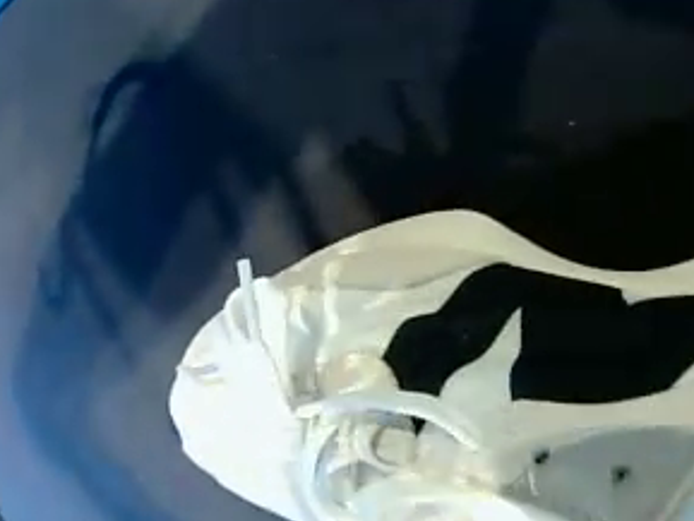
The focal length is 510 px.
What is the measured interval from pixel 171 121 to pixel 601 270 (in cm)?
19.9

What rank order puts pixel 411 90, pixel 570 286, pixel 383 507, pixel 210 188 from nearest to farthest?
pixel 383 507, pixel 570 286, pixel 411 90, pixel 210 188

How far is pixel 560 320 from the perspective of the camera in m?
0.113

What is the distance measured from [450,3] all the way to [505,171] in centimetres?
6.6

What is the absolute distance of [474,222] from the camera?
16.8 centimetres

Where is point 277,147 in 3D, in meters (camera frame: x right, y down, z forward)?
(-0.030, -0.047, 0.207)

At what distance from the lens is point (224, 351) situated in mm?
159

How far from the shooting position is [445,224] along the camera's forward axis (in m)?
0.172

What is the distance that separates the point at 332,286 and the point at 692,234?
121mm

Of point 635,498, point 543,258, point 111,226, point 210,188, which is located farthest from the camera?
point 111,226

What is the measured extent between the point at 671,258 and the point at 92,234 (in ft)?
0.949

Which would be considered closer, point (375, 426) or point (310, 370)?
point (375, 426)

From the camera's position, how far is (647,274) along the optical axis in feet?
0.479

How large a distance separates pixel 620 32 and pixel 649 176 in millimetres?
52

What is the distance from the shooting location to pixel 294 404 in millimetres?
136

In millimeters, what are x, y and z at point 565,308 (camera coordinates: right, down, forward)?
(53, 11, 117)

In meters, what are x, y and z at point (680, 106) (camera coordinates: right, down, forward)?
(0.104, -0.057, 0.137)

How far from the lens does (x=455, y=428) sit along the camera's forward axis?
0.101 metres

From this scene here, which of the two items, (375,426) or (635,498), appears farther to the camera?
(375,426)

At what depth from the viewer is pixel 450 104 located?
0.566ft

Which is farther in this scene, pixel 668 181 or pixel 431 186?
pixel 431 186

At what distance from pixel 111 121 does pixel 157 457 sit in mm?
202

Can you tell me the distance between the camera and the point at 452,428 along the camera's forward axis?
0.333 feet
